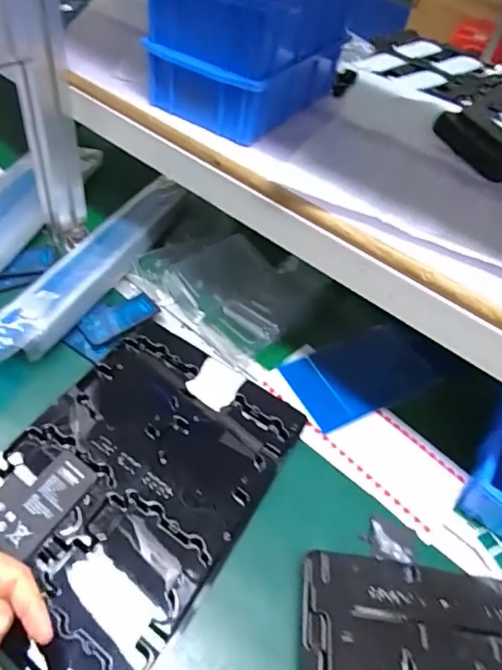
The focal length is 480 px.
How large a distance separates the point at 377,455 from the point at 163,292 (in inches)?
12.20

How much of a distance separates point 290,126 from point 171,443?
1.082 feet

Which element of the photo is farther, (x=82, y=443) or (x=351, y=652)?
(x=82, y=443)

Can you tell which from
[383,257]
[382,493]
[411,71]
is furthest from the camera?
[411,71]

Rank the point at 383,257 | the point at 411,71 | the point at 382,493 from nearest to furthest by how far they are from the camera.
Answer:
1. the point at 383,257
2. the point at 382,493
3. the point at 411,71

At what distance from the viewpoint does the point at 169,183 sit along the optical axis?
0.673 meters

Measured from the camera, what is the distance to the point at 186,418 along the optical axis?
1.600ft

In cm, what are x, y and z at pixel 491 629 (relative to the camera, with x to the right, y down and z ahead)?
(18.0, 21.9, 41.0)

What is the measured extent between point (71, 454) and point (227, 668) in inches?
8.13

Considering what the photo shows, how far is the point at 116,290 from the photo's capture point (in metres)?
0.579

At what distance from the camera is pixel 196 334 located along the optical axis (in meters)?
0.572

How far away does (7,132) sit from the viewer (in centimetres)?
82.3

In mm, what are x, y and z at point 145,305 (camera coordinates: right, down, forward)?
(-124, -35, 553)

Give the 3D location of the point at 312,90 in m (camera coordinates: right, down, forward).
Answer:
(0.063, -0.253, 0.475)

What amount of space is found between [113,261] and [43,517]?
0.941ft

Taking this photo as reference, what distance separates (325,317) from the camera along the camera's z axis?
23.24 inches

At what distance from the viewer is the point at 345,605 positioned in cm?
40.0

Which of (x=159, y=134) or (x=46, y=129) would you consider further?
(x=46, y=129)

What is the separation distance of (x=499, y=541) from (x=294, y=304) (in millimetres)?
302

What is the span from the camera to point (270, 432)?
48.9cm

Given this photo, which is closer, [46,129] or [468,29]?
[46,129]

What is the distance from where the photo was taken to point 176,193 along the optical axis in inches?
26.09

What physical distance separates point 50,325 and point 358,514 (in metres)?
0.354
